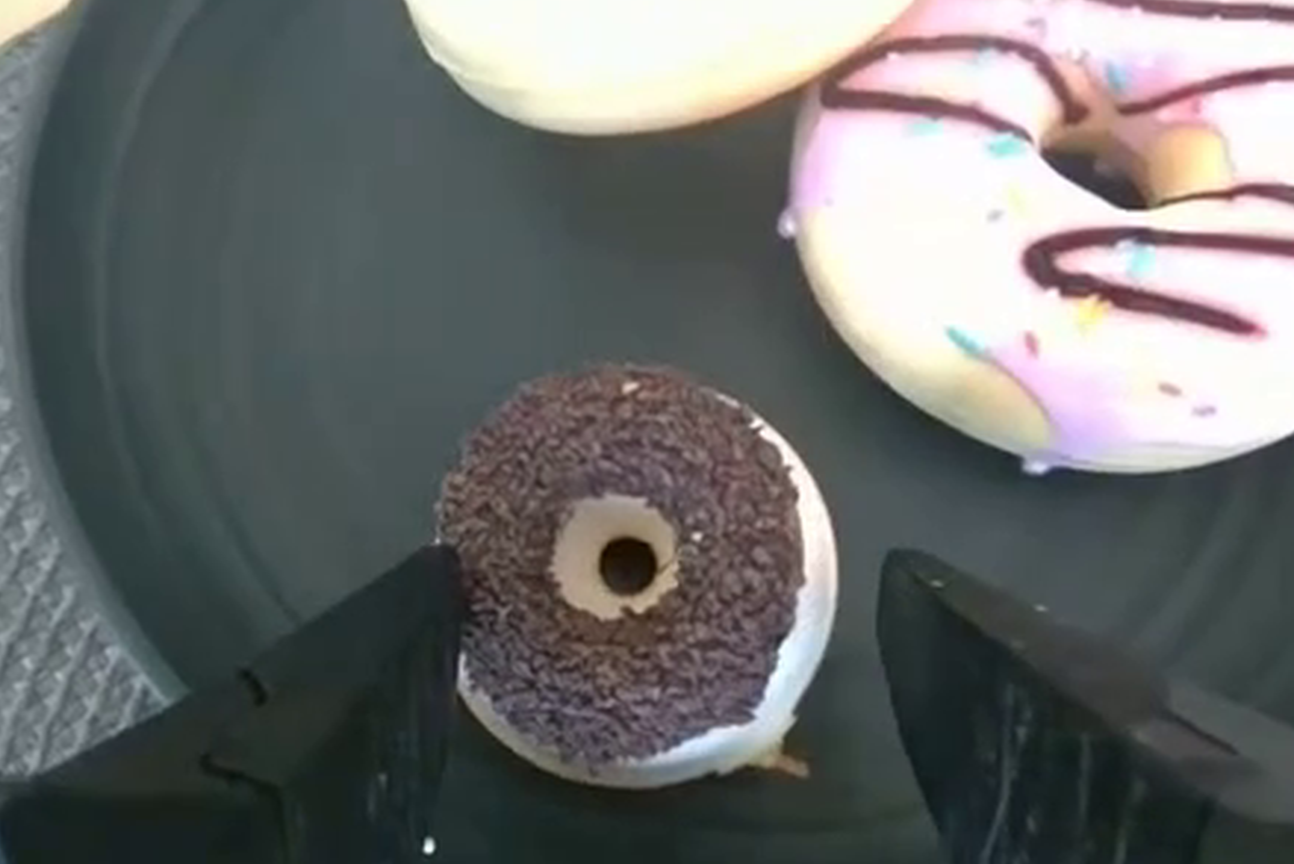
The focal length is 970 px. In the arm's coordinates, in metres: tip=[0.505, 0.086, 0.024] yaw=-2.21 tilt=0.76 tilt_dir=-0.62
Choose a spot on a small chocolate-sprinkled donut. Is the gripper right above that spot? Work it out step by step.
Small chocolate-sprinkled donut: pixel (638, 608)
Going straight down, the gripper lands at: (675, 624)
Gap right in the picture ≈ -0.004 m
Gap up in the picture ≈ 0.001 m
Picture right, in the arm's axes = (cos(yaw), sin(yaw)) = (cos(-2.21), sin(-2.21)) = (-0.597, -0.803)
Picture up, in the arm's axes = (-sin(yaw), cos(yaw)) = (0.803, -0.597)
Move = gap right · picture right + gap up · picture up = -0.004 · (-0.597, -0.803) + 0.001 · (0.803, -0.597) = (0.003, 0.003) m
Target = tip + move = (0.505, 0.086) + (0.003, 0.003) = (0.508, 0.089) m
Length of the move = √(0.003² + 0.003²) = 0.004 m
Lined up (within 0.02 m)? 0.004 < 0.02, so yes
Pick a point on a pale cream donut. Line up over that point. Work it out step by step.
Pale cream donut: pixel (661, 1)
Going straight down, the gripper lands at: (675, 624)
Gap right in the picture ≈ -0.001 m
Gap up in the picture ≈ 0.069 m
Picture right, in the arm's axes = (cos(yaw), sin(yaw)) = (cos(-2.21), sin(-2.21)) = (-0.597, -0.803)
Picture up, in the arm's axes = (-sin(yaw), cos(yaw)) = (0.803, -0.597)
Move = gap right · picture right + gap up · picture up = -0.001 · (-0.597, -0.803) + 0.069 · (0.803, -0.597) = (0.056, -0.040) m
Target = tip + move = (0.505, 0.086) + (0.056, -0.040) = (0.561, 0.046) m
Length of the move = √(0.056² + (-0.040)²) = 0.069 m
Lined up to begin with (within 0.02 m)? 0.069 ≥ 0.02, so no
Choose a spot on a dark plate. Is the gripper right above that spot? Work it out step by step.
Dark plate: pixel (201, 373)
Going straight down, the gripper lands at: (675, 624)
Gap right in the picture ≈ -0.065 m
Gap up in the picture ≈ 0.039 m
Picture right, in the arm's axes = (cos(yaw), sin(yaw)) = (cos(-2.21), sin(-2.21)) = (-0.597, -0.803)
Picture up, in the arm's axes = (-sin(yaw), cos(yaw)) = (0.803, -0.597)
Move = gap right · picture right + gap up · picture up = -0.065 · (-0.597, -0.803) + 0.039 · (0.803, -0.597) = (0.070, 0.029) m
Target = tip + move = (0.505, 0.086) + (0.070, 0.029) = (0.575, 0.115) m
Length of the move = √(0.070² + 0.029²) = 0.076 m
Lined up (within 0.02 m)? 0.076 ≥ 0.02, so no
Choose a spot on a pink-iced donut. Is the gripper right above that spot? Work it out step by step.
Pink-iced donut: pixel (1130, 181)
Going straight down, the gripper lands at: (675, 624)
Gap right in the picture ≈ 0.068 m
Gap up in the picture ≈ 0.066 m
Picture right, in the arm's axes = (cos(yaw), sin(yaw)) = (cos(-2.21), sin(-2.21)) = (-0.597, -0.803)
Picture up, in the arm's axes = (-sin(yaw), cos(yaw)) = (0.803, -0.597)
Move = gap right · picture right + gap up · picture up = 0.068 · (-0.597, -0.803) + 0.066 · (0.803, -0.597) = (0.012, -0.094) m
Target = tip + move = (0.505, 0.086) + (0.012, -0.094) = (0.517, -0.008) m
Length of the move = √(0.012² + (-0.094)²) = 0.095 m
Lined up (within 0.02 m)? 0.095 ≥ 0.02, so no
